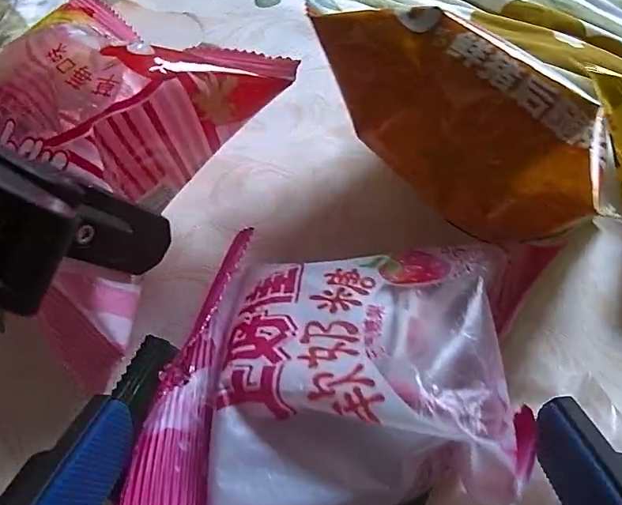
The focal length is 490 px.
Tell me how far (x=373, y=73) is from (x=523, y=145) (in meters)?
0.050

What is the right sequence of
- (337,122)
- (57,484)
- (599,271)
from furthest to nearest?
(337,122)
(599,271)
(57,484)

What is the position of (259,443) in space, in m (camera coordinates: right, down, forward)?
(-0.011, 0.040, 0.096)

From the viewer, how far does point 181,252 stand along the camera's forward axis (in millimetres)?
166

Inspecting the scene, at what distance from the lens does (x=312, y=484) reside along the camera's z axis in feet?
0.305

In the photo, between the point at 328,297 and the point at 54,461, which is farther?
the point at 328,297

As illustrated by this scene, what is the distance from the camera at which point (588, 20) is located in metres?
0.617

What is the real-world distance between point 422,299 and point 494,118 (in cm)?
5.5

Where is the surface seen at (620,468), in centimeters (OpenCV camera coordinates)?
(5.8, 4.1, 7.2)

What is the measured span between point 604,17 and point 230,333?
0.823m

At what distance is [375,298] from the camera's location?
0.115 metres

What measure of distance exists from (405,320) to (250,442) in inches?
1.74

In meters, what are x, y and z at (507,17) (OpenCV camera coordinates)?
(0.288, -0.349, 0.614)

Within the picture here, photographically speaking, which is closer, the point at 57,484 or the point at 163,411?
the point at 57,484

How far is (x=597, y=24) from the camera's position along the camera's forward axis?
0.613m

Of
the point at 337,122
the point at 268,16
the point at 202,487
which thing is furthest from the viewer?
the point at 268,16

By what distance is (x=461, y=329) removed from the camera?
10.7 centimetres

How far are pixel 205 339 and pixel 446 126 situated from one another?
9.0cm

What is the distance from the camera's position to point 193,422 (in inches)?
4.04

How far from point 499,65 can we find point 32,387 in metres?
0.175

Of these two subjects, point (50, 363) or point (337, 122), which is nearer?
point (50, 363)

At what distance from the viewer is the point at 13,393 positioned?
139mm

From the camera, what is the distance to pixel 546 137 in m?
0.116
